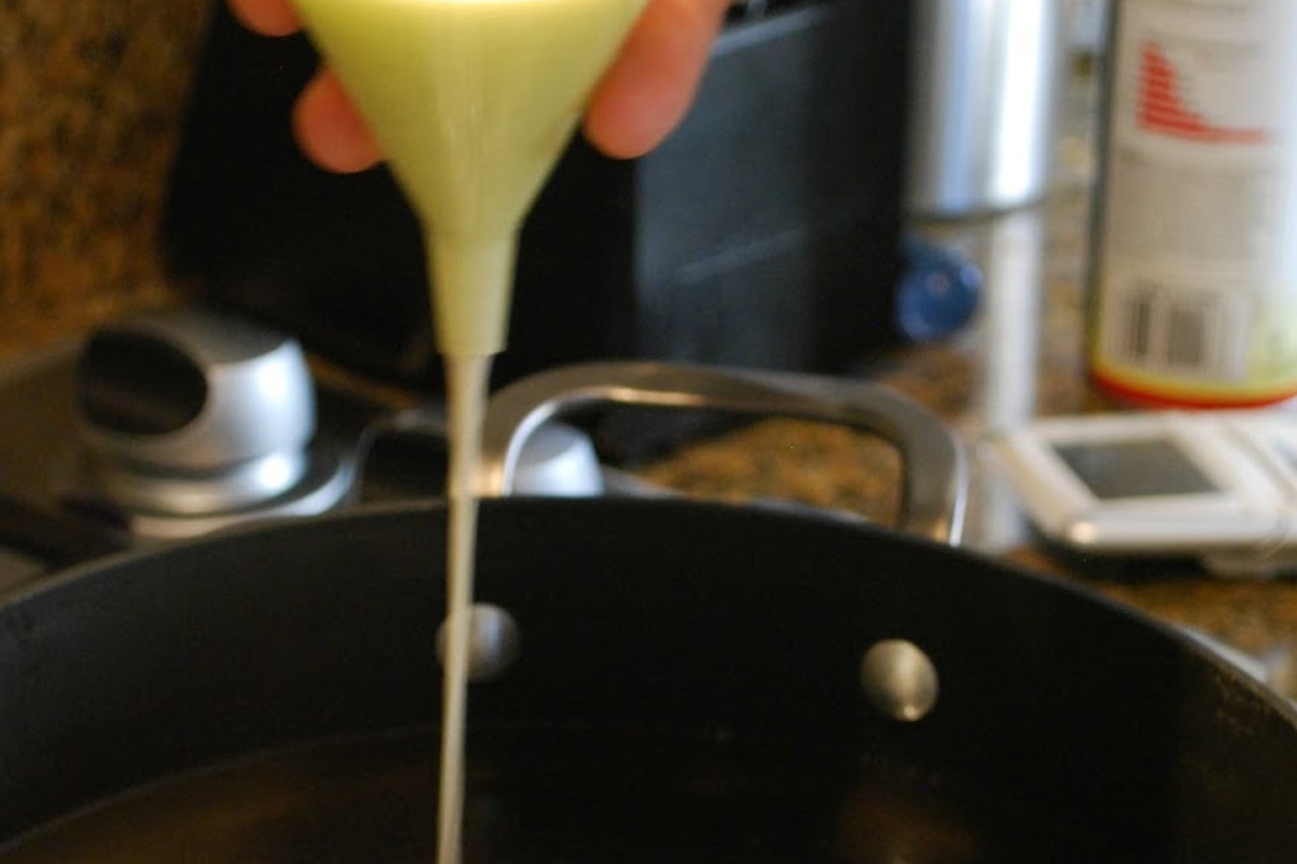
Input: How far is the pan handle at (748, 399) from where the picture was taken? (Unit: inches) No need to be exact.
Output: About 28 in.
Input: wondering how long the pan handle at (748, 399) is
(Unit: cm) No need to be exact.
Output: I'd say 9 cm.
